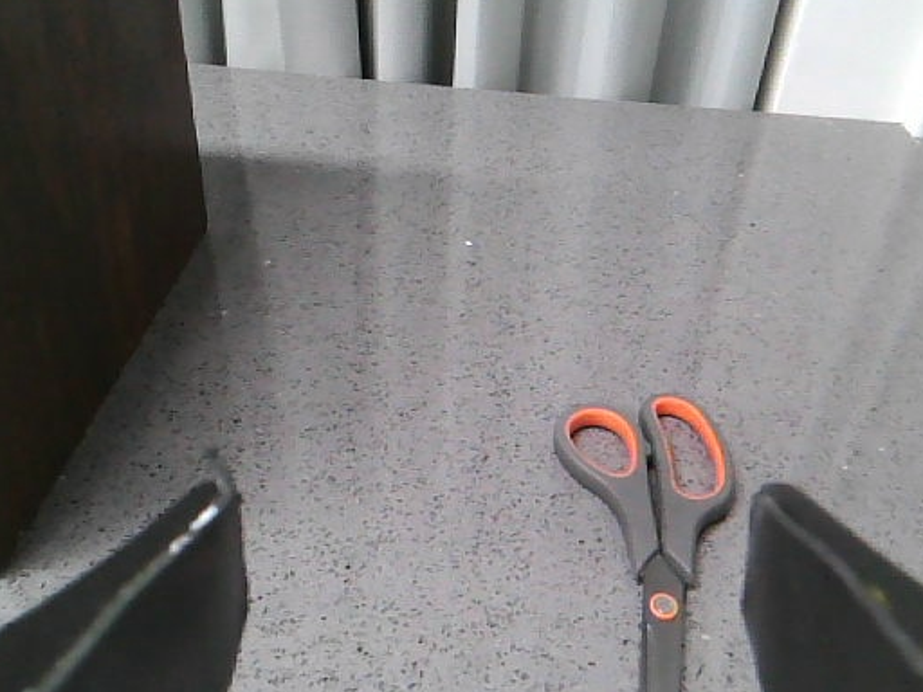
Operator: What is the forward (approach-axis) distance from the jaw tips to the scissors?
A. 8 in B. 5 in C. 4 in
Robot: A
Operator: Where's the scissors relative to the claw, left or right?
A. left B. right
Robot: B
